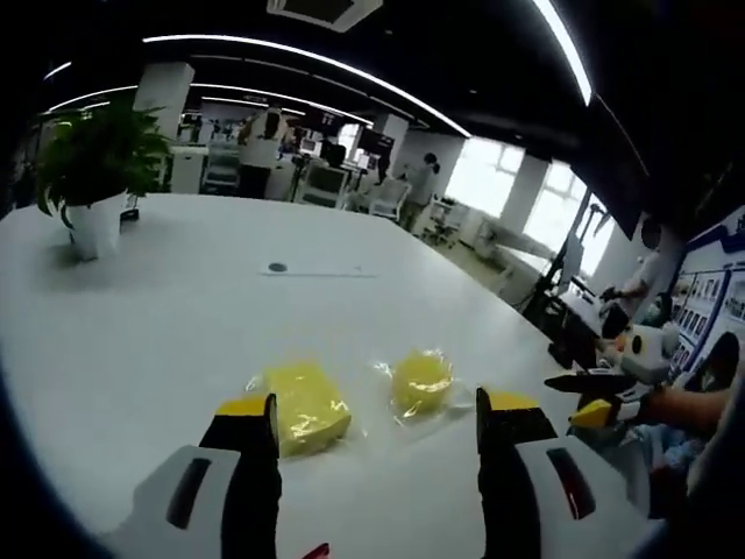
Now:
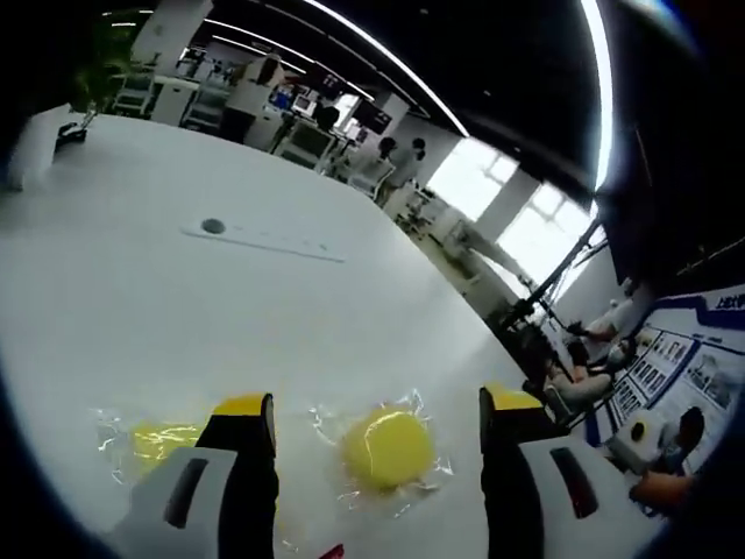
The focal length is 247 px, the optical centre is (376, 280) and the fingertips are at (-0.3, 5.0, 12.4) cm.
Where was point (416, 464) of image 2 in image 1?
[444, 391]
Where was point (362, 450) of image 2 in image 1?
[406, 383]
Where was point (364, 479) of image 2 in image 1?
[410, 403]
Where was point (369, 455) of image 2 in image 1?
[410, 383]
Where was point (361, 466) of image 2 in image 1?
[406, 394]
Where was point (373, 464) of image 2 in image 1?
[414, 393]
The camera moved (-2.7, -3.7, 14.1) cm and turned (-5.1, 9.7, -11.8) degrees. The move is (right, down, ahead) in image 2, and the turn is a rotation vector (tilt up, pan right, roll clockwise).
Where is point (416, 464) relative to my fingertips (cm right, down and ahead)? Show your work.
In image 1: (444, 391)
Lens distortion: too large to triangulate
Depth by eye ≈ 17.3 cm
Right of the camera ≈ 3.5 cm
Down from the camera ≈ 16.4 cm
Offset = (right, down, depth) - fingertips = (3.5, 16.4, 17.3) - (-0.3, 5.0, 12.4) = (3.8, 11.4, 4.9) cm
Would the fingertips close on that exact spot? no
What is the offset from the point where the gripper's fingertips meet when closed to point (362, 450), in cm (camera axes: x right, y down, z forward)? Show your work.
In image 1: (406, 383)
Lens distortion: too large to triangulate
Depth by eye ≈ 16.4 cm
Right of the camera ≈ -1.1 cm
Down from the camera ≈ 13.6 cm
Offset = (right, down, depth) - fingertips = (-1.1, 13.6, 16.4) - (-0.3, 5.0, 12.4) = (-0.8, 8.6, 4.0) cm
Would the fingertips close on that exact spot? no
